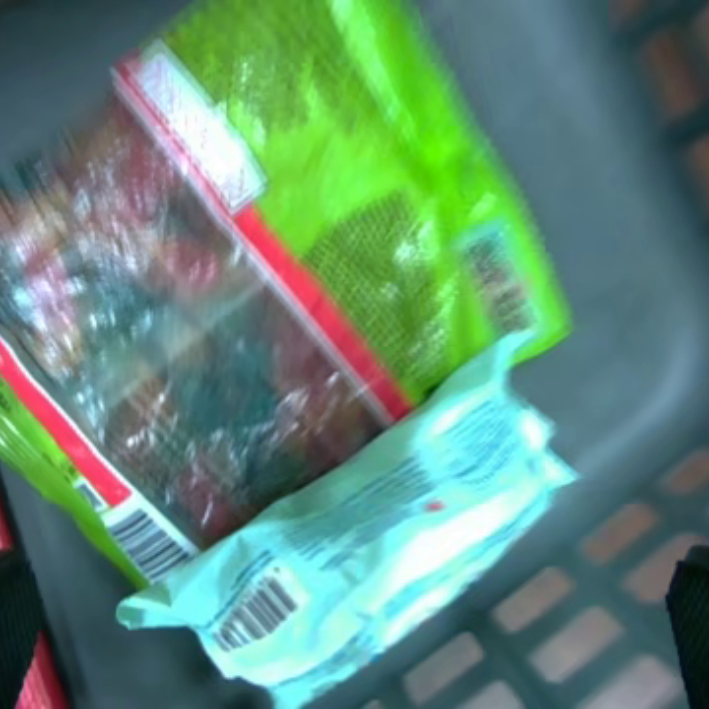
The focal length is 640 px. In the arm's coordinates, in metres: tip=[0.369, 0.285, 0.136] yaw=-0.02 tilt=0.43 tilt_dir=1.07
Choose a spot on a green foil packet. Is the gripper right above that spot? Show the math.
Green foil packet: pixel (318, 257)
Where the gripper would land: (287, 442)
Offset right in the picture ≈ 0.010 m
Offset up in the picture ≈ 0.055 m
Picture right, in the arm's axes = (cos(yaw), sin(yaw)) = (cos(-0.02), sin(-0.02)) = (1.000, -0.020)
Picture up, in the arm's axes = (-sin(yaw), cos(yaw)) = (0.020, 1.000)
Move = offset right × picture right + offset up × picture up = 0.010 × (1.000, -0.020) + 0.055 × (0.020, 1.000) = (0.011, 0.055) m
Target = tip + move = (0.369, 0.285) + (0.011, 0.055) = (0.380, 0.340) m
Distance to move = √(0.011² + 0.055²) = 0.056 m
Lined up (within 0.02 m)? 0.056 ≥ 0.02, so no
